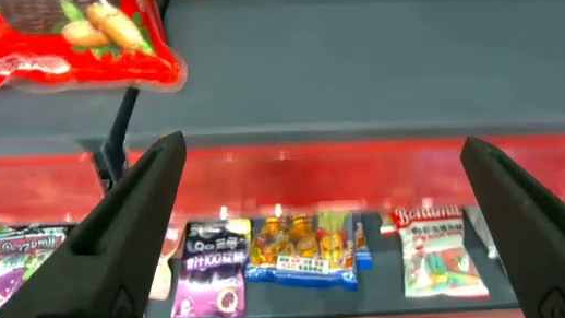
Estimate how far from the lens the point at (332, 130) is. ~16.7 cm.
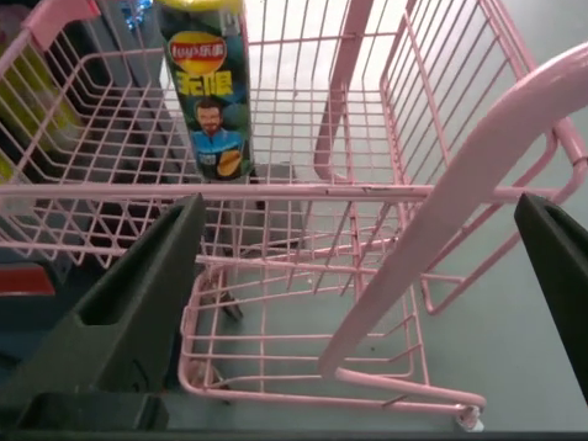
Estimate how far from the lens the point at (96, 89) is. ~54.3 cm.
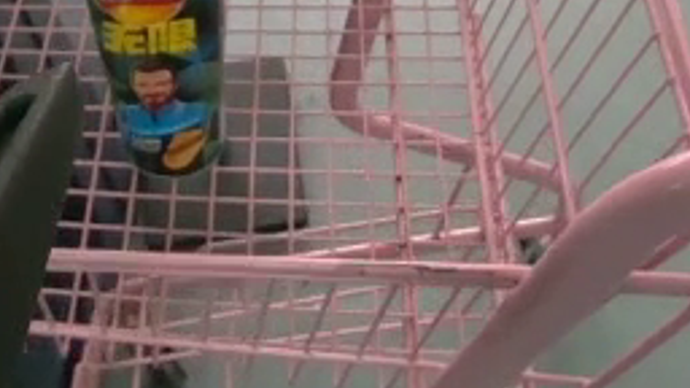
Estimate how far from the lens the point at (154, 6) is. ~41.5 cm.
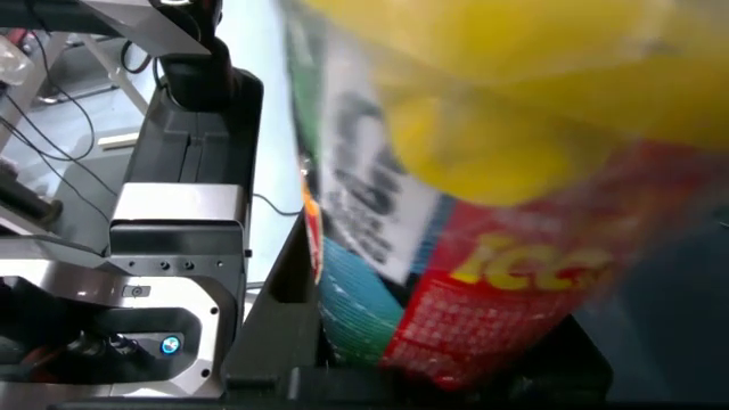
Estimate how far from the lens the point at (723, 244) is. ~21.2 cm.
